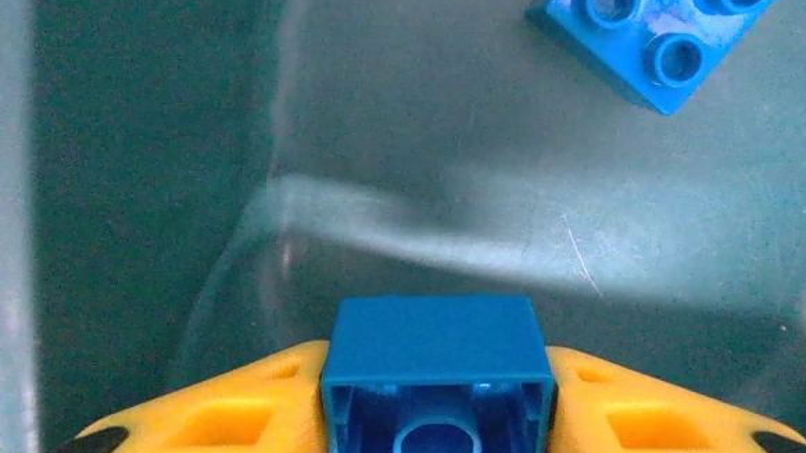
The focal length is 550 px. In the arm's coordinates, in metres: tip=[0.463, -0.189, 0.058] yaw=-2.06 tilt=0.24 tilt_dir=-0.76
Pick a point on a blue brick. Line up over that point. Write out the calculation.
Blue brick: at (437, 392)
Where the gripper would land: (439, 373)
Gap right in the image ≈ -0.001 m
Gap up in the image ≈ 0.004 m
Image right, in the arm's axes = (cos(yaw), sin(yaw)) = (cos(-2.06), sin(-2.06)) = (-0.470, -0.883)
Image up, in the arm's axes = (-sin(yaw), cos(yaw)) = (0.883, -0.470)
Move = gap right × image right + gap up × image up = -0.001 × (-0.470, -0.883) + 0.004 × (0.883, -0.470) = (0.004, -0.001) m
New position = tip + move = (0.463, -0.189) + (0.004, -0.001) = (0.467, -0.190) m
Distance to move = √(0.004² + (-0.001)²) = 0.004 m
Already lined up (within 0.02 m)? 0.004 < 0.02, so yes
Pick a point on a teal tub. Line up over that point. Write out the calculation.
Teal tub: at (416, 114)
Where the gripper would land: (439, 373)
Gap right in the image ≈ -0.003 m
Gap up in the image ≈ 0.039 m
Image right, in the arm's axes = (cos(yaw), sin(yaw)) = (cos(-2.06), sin(-2.06)) = (-0.470, -0.883)
Image up, in the arm's axes = (-sin(yaw), cos(yaw)) = (0.883, -0.470)
Move = gap right × image right + gap up × image up = -0.003 × (-0.470, -0.883) + 0.039 × (0.883, -0.470) = (0.036, -0.016) m
New position = tip + move = (0.463, -0.189) + (0.036, -0.016) = (0.499, -0.205) m
Distance to move = √(0.036² + (-0.016)²) = 0.039 m
Already lined up (within 0.02 m)? 0.039 ≥ 0.02, so no
